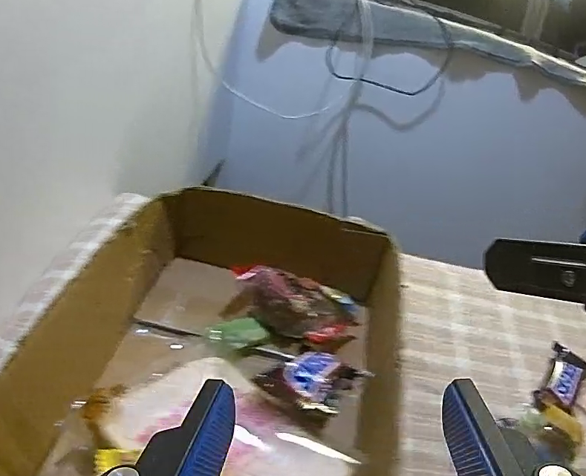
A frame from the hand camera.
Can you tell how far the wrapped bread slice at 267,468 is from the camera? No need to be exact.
The wrapped bread slice at 267,468 sits about 17 cm away.
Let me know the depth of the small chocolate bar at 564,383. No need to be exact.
Roughly 26 cm from the viewpoint.
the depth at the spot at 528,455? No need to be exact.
Maybe 8 cm.
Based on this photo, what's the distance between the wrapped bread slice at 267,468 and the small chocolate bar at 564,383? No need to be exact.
Best guess: 22 cm.
